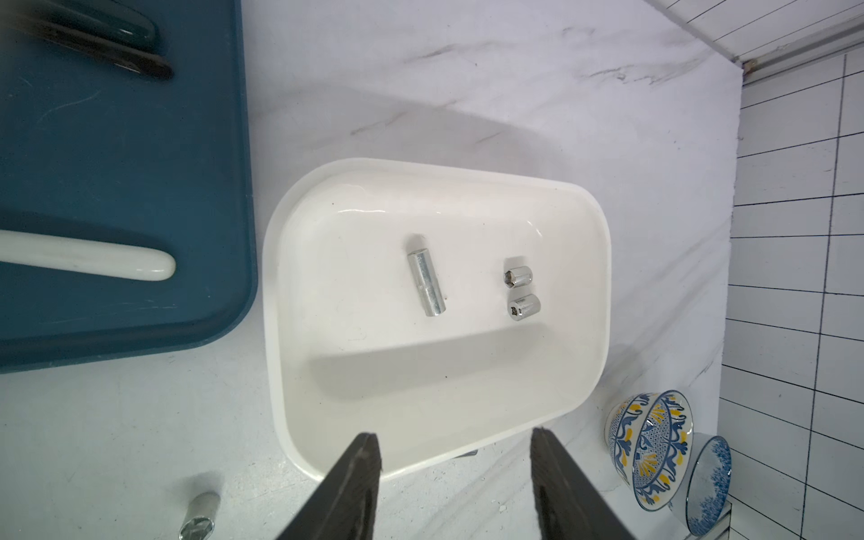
(1) What is the separation between the fingertips and the dark-blue tray at (124,150)?
[a] 295mm
[b] 204mm
Solution: b
(2) how far do the fingers have to go forward to get to the small socket at (517,276)
[a] 277mm
[b] 171mm
Solution: b
(3) So is the small socket at (517,276) left of the fingers, or right of them?
[a] left
[b] right
Solution: b
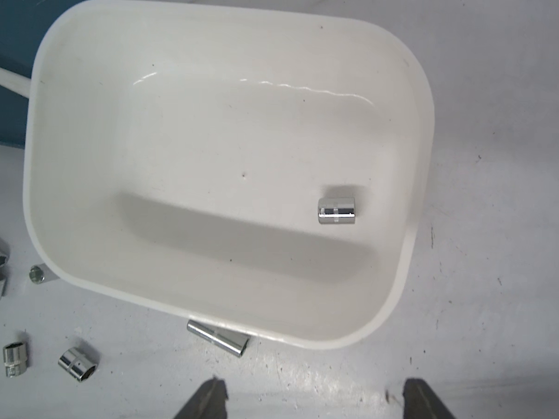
(4) What is the separation between the fingertips and the short socket at (15,351)?
[a] 192mm
[b] 334mm
Solution: b
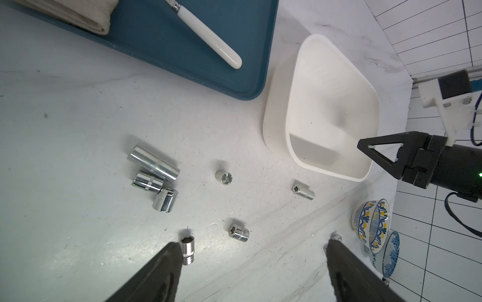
(5) What is the separation between the fingertips and the small socket at (240,233)?
[a] 147mm
[b] 90mm
Solution: a
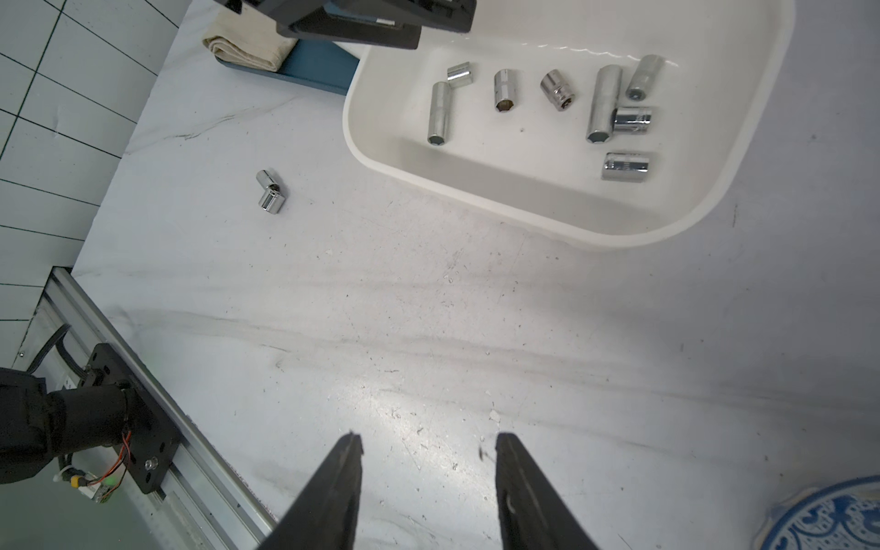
(6) What is the separation between the fingertips and the blue tray at (319,65)?
[a] 396mm
[b] 753mm
[c] 208mm
Solution: a
